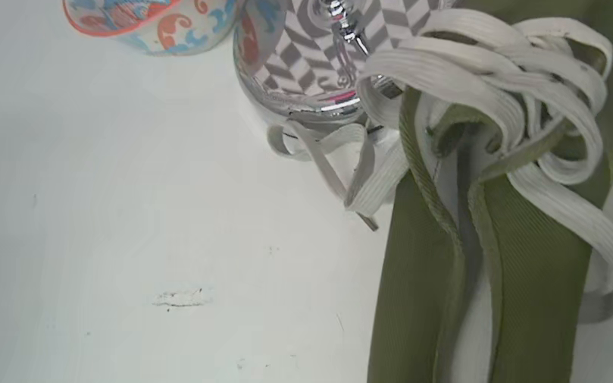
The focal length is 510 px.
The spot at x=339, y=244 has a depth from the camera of 252 mm.
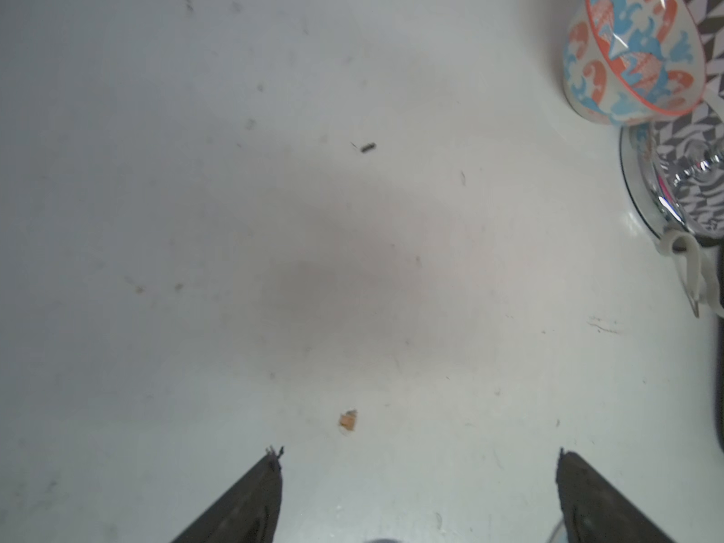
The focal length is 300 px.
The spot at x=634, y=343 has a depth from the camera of 224 mm.
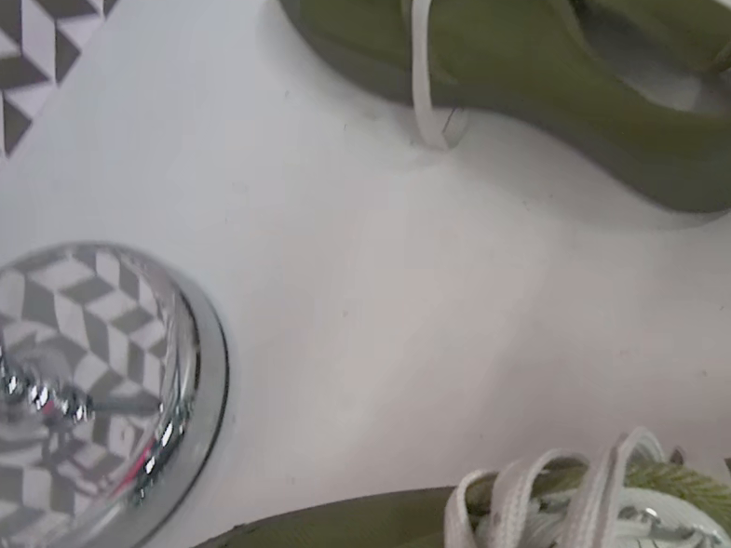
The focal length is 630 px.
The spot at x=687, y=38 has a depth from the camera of 239 mm.
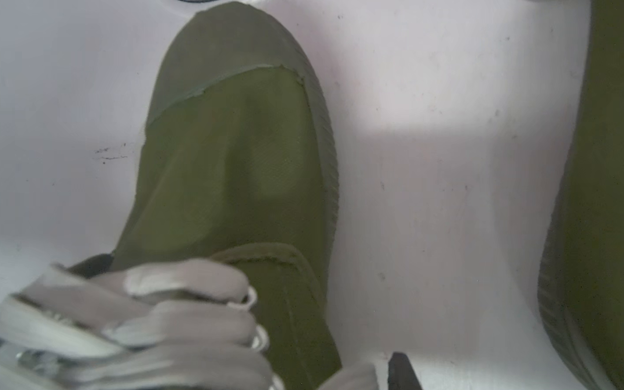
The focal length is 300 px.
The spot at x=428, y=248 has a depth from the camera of 126 mm.
